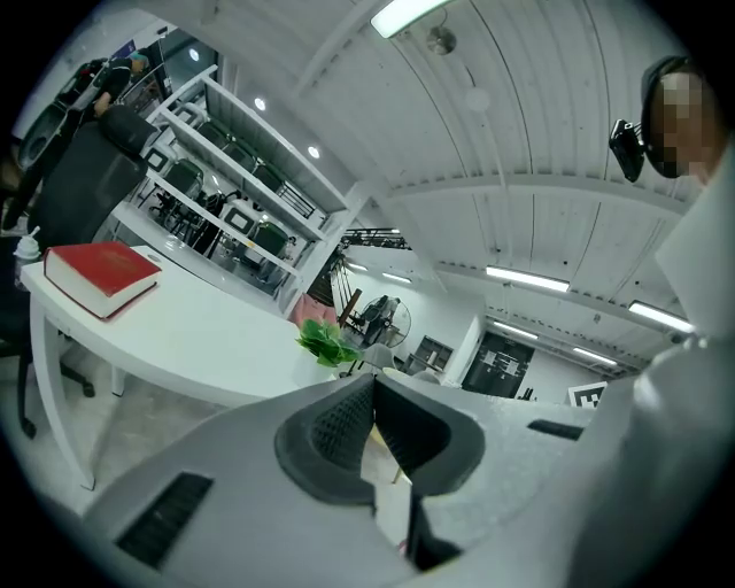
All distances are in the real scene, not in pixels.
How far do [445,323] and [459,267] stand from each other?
4.558ft

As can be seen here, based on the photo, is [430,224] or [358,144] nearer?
[358,144]

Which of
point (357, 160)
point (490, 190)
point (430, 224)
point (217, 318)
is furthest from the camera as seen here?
point (430, 224)

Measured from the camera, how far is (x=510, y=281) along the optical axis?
230.3cm

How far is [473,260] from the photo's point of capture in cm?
296.7

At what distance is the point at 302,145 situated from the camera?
1995 mm

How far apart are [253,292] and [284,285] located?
0.413 m

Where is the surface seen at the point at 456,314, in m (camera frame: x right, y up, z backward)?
(2.049, -0.577, -3.842)

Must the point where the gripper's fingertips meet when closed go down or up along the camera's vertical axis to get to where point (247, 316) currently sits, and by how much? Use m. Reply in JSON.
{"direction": "down", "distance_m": 0.049}

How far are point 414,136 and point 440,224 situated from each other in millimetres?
1481

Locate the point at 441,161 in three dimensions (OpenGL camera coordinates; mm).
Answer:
(810, 1461, -1619)

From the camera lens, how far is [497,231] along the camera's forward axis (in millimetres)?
2031

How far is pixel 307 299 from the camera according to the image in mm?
1996

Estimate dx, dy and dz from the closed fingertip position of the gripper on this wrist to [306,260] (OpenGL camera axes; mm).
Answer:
(-748, 398, -1809)

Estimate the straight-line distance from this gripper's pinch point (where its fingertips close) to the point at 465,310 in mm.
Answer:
4296

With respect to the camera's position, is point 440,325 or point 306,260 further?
point 440,325

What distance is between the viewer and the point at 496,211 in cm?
177.4

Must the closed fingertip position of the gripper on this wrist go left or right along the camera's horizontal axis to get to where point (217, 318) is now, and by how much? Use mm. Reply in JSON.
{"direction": "left", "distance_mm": 461}

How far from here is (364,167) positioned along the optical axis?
210.4cm

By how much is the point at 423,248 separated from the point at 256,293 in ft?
9.751

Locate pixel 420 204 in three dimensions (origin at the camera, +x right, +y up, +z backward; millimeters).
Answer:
(791, 1326, -2488)

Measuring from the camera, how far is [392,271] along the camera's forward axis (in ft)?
17.333

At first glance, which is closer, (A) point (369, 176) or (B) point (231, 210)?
(B) point (231, 210)

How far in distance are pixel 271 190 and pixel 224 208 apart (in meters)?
0.424

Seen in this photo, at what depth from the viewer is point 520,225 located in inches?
66.70

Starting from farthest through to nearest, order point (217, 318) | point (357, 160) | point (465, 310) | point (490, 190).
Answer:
1. point (465, 310)
2. point (357, 160)
3. point (490, 190)
4. point (217, 318)

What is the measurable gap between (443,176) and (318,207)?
5.226ft
